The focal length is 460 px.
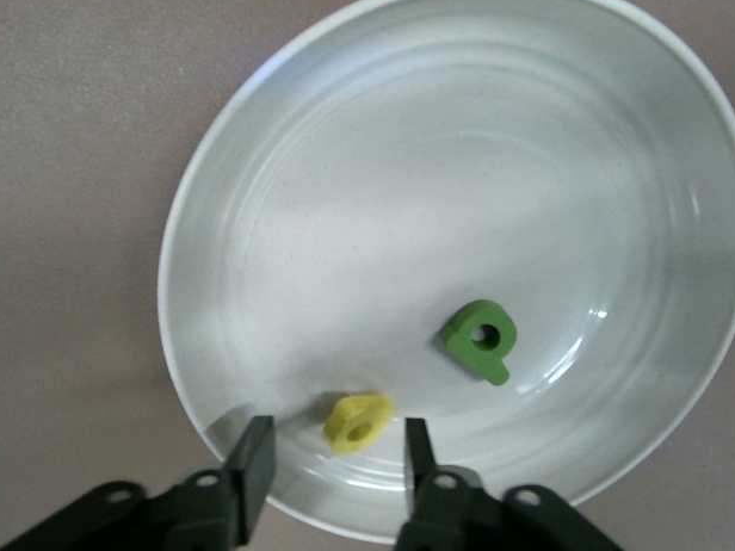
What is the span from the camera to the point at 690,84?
0.134 m

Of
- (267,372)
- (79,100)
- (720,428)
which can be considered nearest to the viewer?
(79,100)

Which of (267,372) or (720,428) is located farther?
(720,428)

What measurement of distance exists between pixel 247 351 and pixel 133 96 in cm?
9.0

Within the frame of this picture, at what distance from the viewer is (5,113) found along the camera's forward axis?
0.462 feet

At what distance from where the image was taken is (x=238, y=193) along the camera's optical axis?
0.141 meters

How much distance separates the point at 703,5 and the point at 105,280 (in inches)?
8.73

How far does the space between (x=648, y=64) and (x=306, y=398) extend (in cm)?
15.9

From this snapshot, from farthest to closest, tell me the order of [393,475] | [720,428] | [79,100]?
[720,428] > [393,475] > [79,100]

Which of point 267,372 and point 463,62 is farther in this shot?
point 267,372

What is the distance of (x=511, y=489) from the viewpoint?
11.1 centimetres

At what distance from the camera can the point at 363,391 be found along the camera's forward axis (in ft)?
0.589

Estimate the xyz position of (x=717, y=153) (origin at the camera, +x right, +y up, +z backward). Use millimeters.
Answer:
(111, 39, -144)

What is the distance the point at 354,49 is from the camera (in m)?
0.128

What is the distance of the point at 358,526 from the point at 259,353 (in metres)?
0.080

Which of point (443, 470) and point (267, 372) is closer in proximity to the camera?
point (443, 470)

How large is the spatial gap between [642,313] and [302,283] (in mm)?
130

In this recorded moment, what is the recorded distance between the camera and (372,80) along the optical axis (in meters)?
0.138

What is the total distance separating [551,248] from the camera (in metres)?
0.168

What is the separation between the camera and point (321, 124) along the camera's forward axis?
14.1cm

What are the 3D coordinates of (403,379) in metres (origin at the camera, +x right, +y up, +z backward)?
(0.014, -0.041, -0.180)

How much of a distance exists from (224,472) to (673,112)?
169 millimetres

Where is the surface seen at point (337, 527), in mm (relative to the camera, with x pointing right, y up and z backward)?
(-12, -96, -175)
